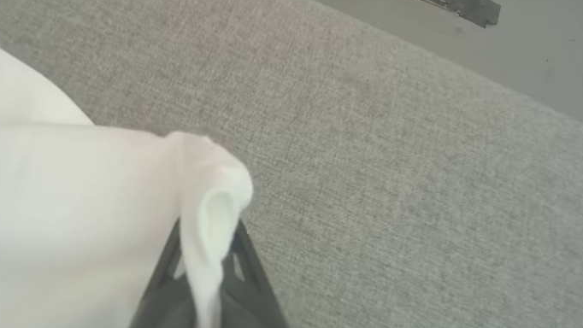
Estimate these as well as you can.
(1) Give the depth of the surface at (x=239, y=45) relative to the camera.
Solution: 14.8 centimeters
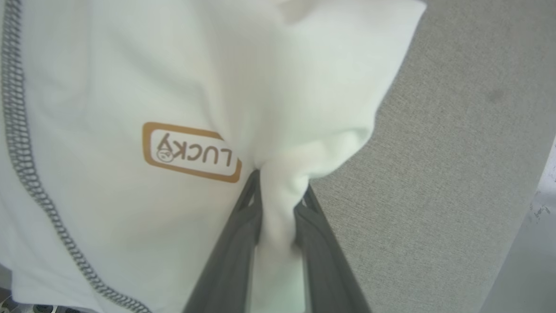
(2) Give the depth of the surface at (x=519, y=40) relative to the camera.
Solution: 20.8 centimeters
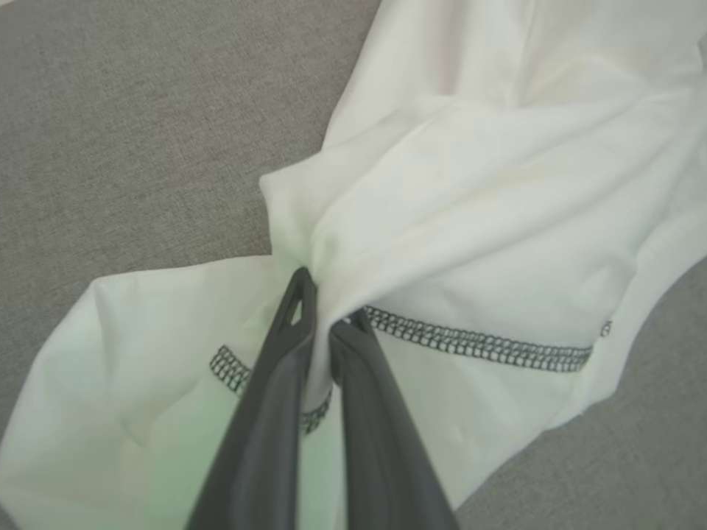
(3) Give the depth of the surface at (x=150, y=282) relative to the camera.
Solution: 14.6 centimeters
